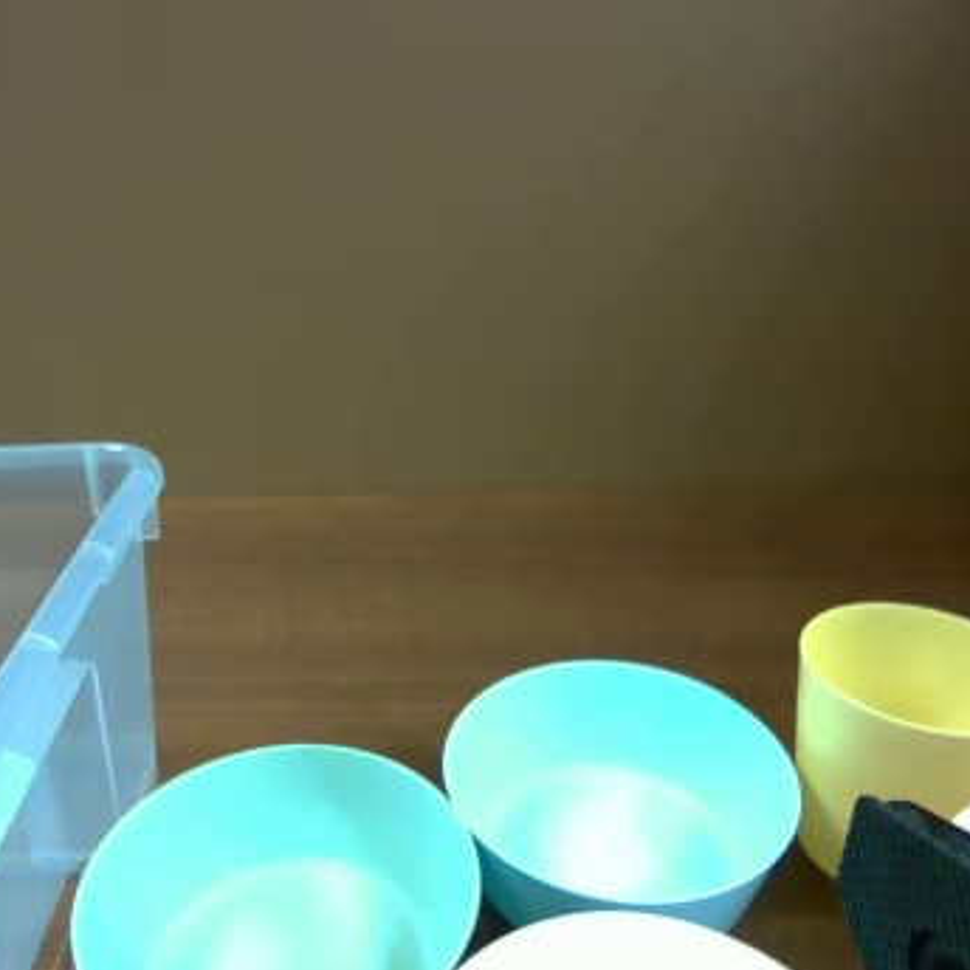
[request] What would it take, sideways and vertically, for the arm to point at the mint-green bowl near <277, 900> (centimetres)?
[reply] 5.3 left, 18.5 down
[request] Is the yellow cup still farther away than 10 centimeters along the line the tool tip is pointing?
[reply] Yes
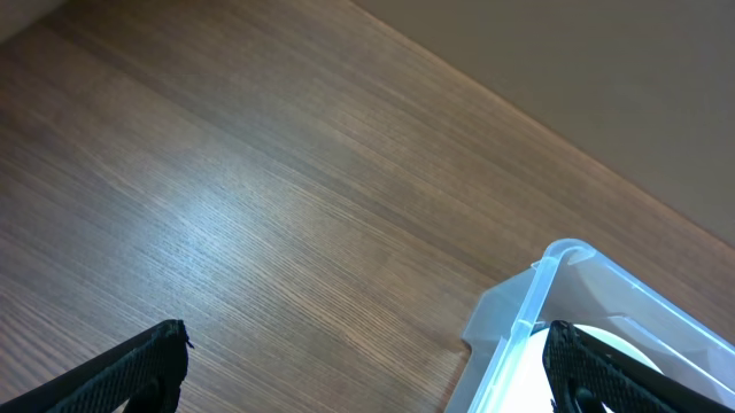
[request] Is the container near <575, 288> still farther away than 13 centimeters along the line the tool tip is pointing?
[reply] Yes
